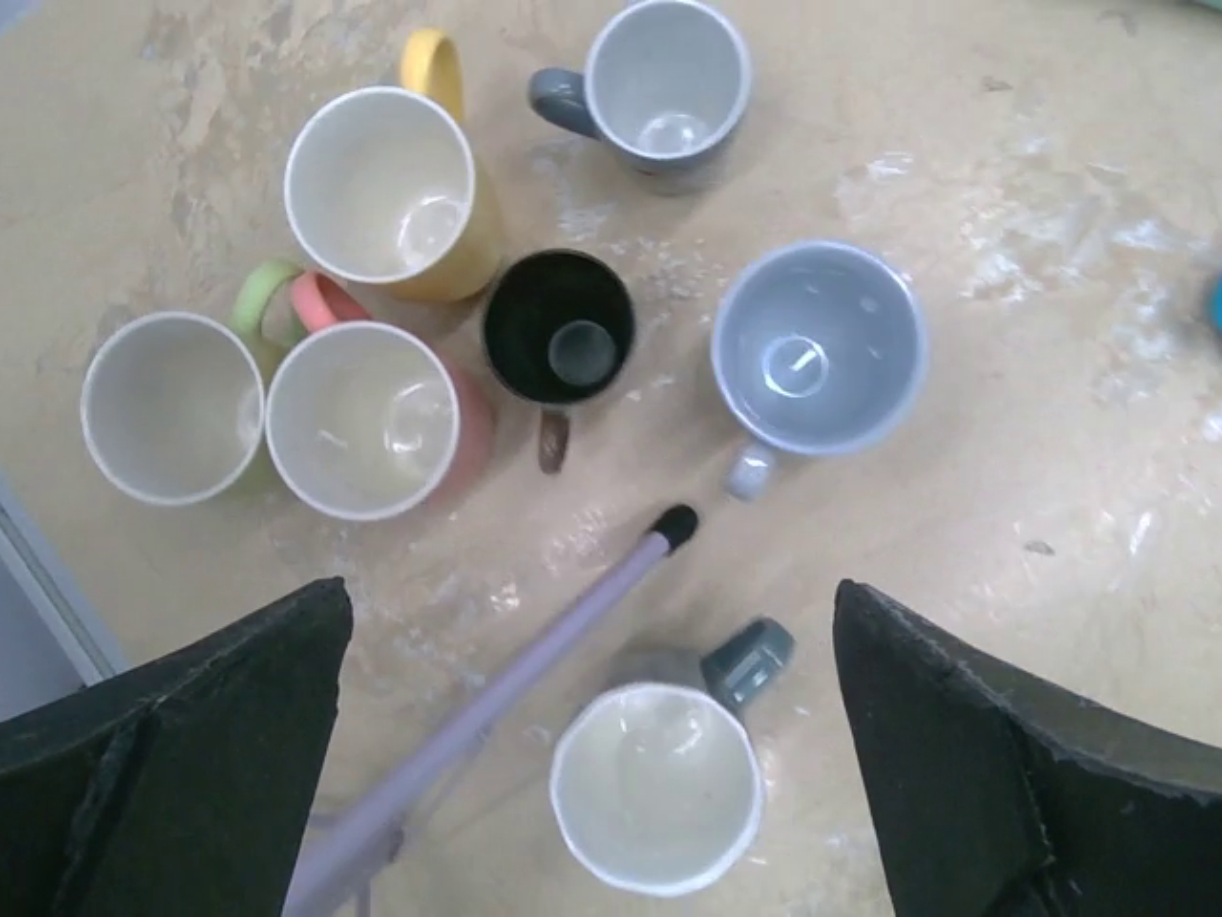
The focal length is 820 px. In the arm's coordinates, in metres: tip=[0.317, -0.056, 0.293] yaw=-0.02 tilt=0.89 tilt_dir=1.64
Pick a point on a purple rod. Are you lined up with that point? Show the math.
Purple rod: at (338, 864)
Where the gripper would land if lowered straight down: (667, 537)
Offset right in the image ≈ -0.100 m
Offset up in the image ≈ -0.103 m
Image right, in the arm's axes = (cos(yaw), sin(yaw)) = (cos(-0.02), sin(-0.02)) = (1.000, -0.020)
Image up, in the arm's axes = (-sin(yaw), cos(yaw)) = (0.020, 1.000)
Move = offset right · image right + offset up · image up = -0.100 · (1.000, -0.020) + (-0.103) · (0.020, 1.000) = (-0.102, -0.101) m
Target = tip + move = (0.317, -0.056) + (-0.102, -0.101) = (0.215, -0.157) m
Distance to move = √((-0.102)² + (-0.101)²) = 0.144 m
Lined up (within 0.02 m)? 0.144 ≥ 0.02, so no
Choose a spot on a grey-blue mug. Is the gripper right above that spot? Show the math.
Grey-blue mug: at (659, 94)
Where the gripper would land if lowered straight down: (667, 537)
Offset right in the image ≈ -0.003 m
Offset up in the image ≈ 0.202 m
Image right, in the arm's axes = (cos(yaw), sin(yaw)) = (cos(-0.02), sin(-0.02)) = (1.000, -0.020)
Image up, in the arm's axes = (-sin(yaw), cos(yaw)) = (0.020, 1.000)
Move = offset right · image right + offset up · image up = -0.003 · (1.000, -0.020) + 0.202 · (0.020, 1.000) = (0.001, 0.202) m
Target = tip + move = (0.317, -0.056) + (0.001, 0.202) = (0.318, 0.146) m
Distance to move = √(0.001² + 0.202²) = 0.202 m
Lined up (within 0.02 m)? 0.202 ≥ 0.02, so no
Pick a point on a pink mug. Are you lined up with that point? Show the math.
Pink mug: at (377, 415)
Where the gripper would land if lowered straight down: (667, 537)
Offset right in the image ≈ -0.153 m
Offset up in the image ≈ 0.061 m
Image right, in the arm's axes = (cos(yaw), sin(yaw)) = (cos(-0.02), sin(-0.02)) = (1.000, -0.020)
Image up, in the arm's axes = (-sin(yaw), cos(yaw)) = (0.020, 1.000)
Move = offset right · image right + offset up · image up = -0.153 · (1.000, -0.020) + 0.061 · (0.020, 1.000) = (-0.152, 0.064) m
Target = tip + move = (0.317, -0.056) + (-0.152, 0.064) = (0.165, 0.008) m
Distance to move = √((-0.152)² + 0.064²) = 0.165 m
Lined up (within 0.02 m)? 0.165 ≥ 0.02, so no
